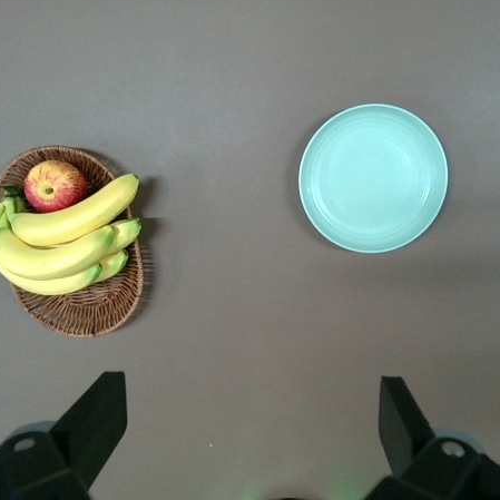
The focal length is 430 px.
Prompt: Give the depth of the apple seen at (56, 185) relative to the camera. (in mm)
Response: 556 mm.

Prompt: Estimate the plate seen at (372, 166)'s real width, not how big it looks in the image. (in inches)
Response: 7.8 in.

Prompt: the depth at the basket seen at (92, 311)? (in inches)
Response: 25.6 in.

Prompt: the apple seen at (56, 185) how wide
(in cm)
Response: 7.6 cm.

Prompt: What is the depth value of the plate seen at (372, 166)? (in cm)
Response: 59.5 cm.

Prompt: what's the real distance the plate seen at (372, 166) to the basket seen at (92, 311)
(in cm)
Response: 46.4 cm.

